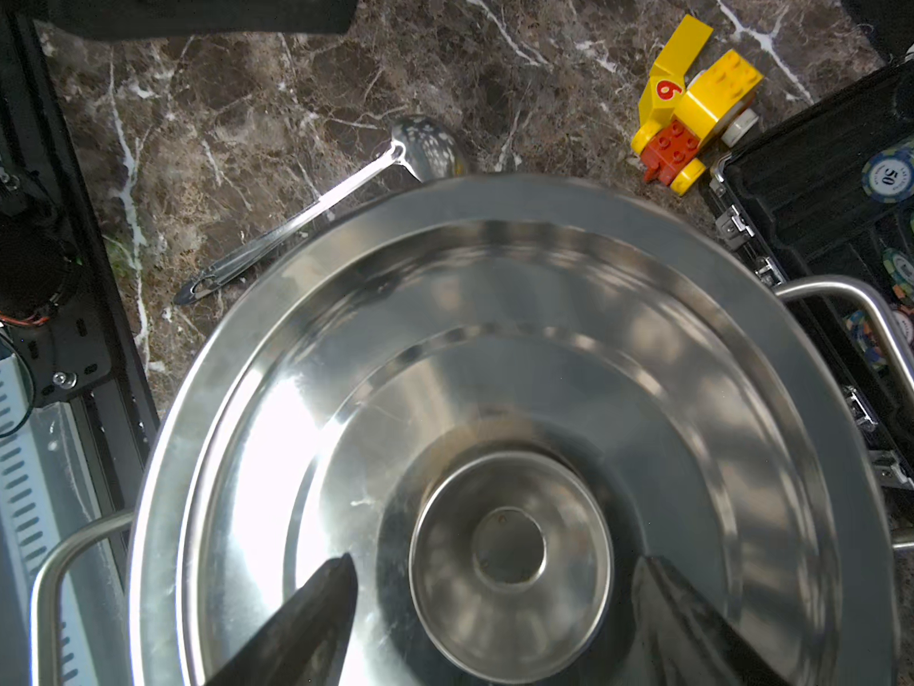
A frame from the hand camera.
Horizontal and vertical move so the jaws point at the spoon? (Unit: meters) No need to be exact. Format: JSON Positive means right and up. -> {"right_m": -0.06, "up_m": 0.09}
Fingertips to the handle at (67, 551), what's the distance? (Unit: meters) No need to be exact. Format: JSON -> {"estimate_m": 0.15}
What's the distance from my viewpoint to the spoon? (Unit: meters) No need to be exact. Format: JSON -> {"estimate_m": 0.31}
